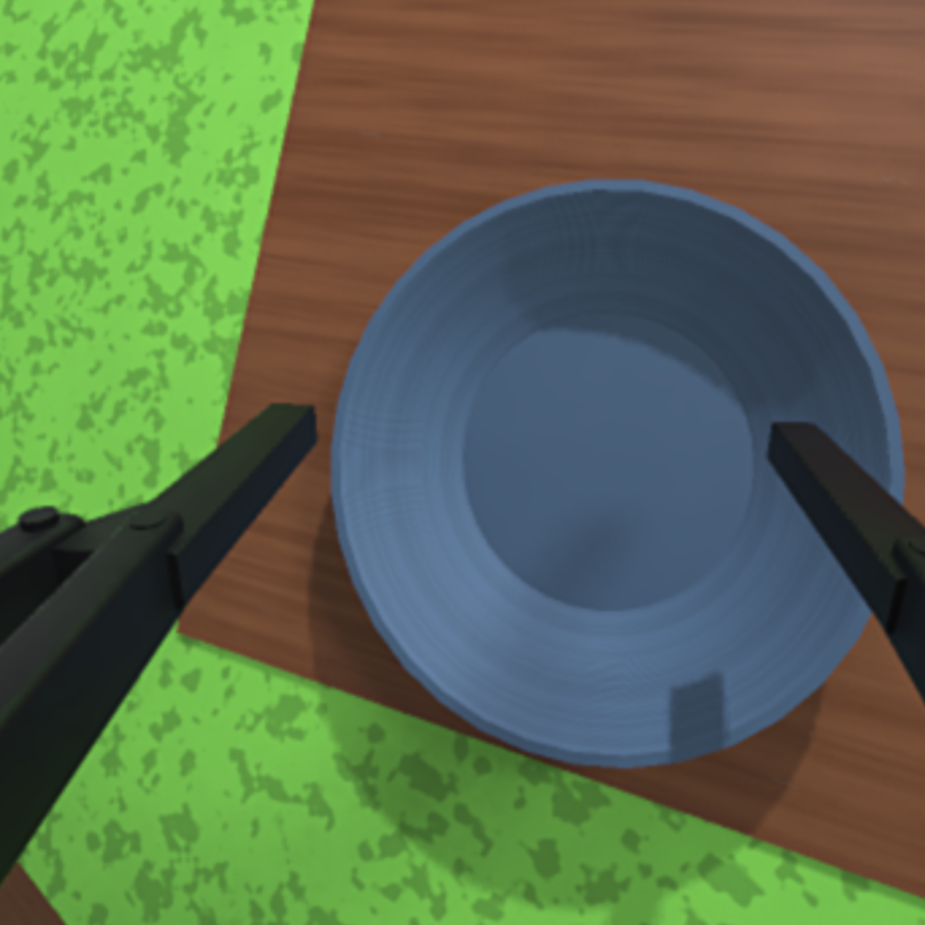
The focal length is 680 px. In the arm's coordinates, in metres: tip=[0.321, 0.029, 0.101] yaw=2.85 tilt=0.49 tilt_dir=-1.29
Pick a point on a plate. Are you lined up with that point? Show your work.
Plate: at (607, 471)
Spot straight below the gripper: (598, 435)
Gap right in the picture ≈ 0.003 m
Gap up in the picture ≈ -0.011 m
Picture right, in the arm's axes = (cos(yaw), sin(yaw)) = (cos(2.85), sin(2.85)) = (-0.958, 0.287)
Picture up, in the arm's axes = (-sin(yaw), cos(yaw)) = (-0.287, -0.958)
Move = gap right × picture right + gap up × picture up = 0.003 × (-0.958, 0.287) + (-0.011) × (-0.287, -0.958) = (0.000, 0.011) m
New position = tip + move = (0.321, 0.029) + (0.000, 0.011) = (0.321, 0.040) m
Distance to move = √(0.000² + 0.011²) = 0.011 m
Lined up (within 0.02 m)? 0.011 < 0.02, so yes
